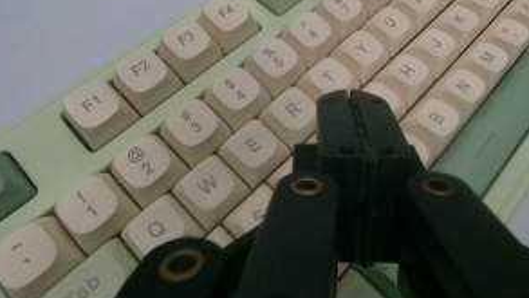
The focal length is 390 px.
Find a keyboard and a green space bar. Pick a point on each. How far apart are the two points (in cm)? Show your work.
Keyboard: pixel (443, 4), depth ≈ 17.3 cm
Green space bar: pixel (475, 156), depth ≈ 13.3 cm
Gap across the image ≈ 6.2 cm
Depth gap = 17.3 - 13.3 = 4.0 cm
Total distance = sqrt(gap across the image^2 + depth gap^2) = sqrt(6.2^2 + 4.0^2) = 7.4 cm
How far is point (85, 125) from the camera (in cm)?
12.4
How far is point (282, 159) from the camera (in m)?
0.131
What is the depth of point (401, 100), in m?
0.143
